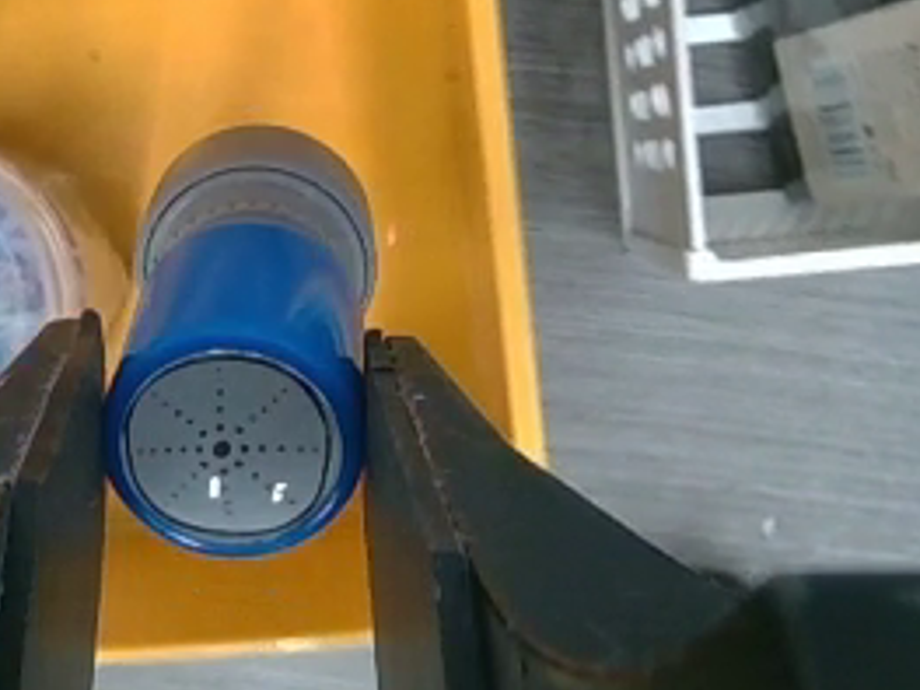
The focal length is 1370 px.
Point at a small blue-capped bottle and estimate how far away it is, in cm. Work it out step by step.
Location: (236, 404)
Edge pixels: (132, 334), (359, 348)
Size in the image = sqrt((359 - 132)**2 + (348 - 334)**2) = 227 px
Physical size ~ 2.4 cm
Distance from the camera = focal length * physical size / size in the image = 1370 * 2.4 / 227 = 14.5 cm
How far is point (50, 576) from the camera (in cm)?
9.3
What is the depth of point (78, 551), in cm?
10.5
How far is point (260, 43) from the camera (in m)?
0.271
